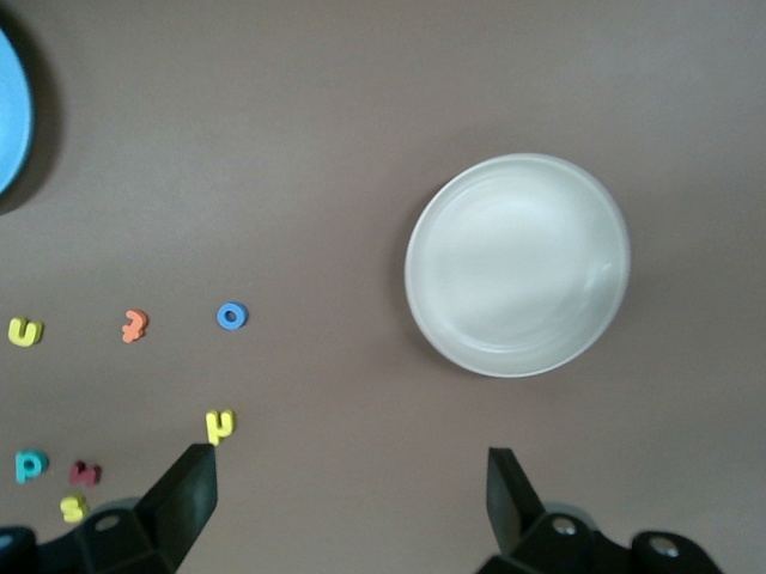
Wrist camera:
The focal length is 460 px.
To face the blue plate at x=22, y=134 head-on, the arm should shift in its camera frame up.
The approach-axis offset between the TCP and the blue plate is 240mm.
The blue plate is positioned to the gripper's left.
